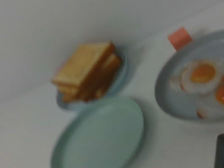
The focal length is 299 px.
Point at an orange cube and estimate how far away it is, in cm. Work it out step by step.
Location: (179, 37)
Edges: (171, 44), (188, 33)
Span in pixels = √((188 − 171)² + (44 − 33)²) = 20 px
True span ≈ 3.4 cm
Depth = focal length × true span / span in pixels = 299 × 3.4 / 20 = 50.8 cm
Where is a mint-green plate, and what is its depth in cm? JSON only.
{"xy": [98, 141], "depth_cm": 52.3}
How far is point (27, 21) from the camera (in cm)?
67.0
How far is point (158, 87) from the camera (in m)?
0.510
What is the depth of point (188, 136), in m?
0.430
